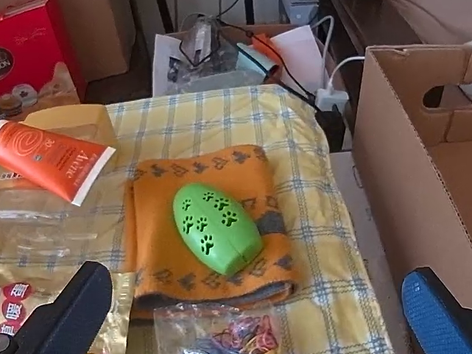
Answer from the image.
Sharing only one half of the picture, right or left, which half would mostly show the brown carton at pixel <464, 186>?
Answer: right
Suppose the right side of the image were blacked out. Would the part of the brown carton at pixel <464, 186> be hidden?
Answer: yes
Hooking the orange cream tube and towing it leftward across the picture would take it which way, away from the centre or toward the centre?
Answer: away from the centre
Hit the yellow packet at pixel <10, 290> sideways toward the farthest side edge of the frame. Which way is that, right or left?
Answer: right
From the camera's view, to catch the green egg-shaped toy before it topples sideways into the orange cream tube, put the support on its right or left side?
Answer: left
Cropping in from just one edge, from which edge, top or bottom, would the green egg-shaped toy survive longer than the yellow packet at pixel <10, 290>?
Answer: bottom
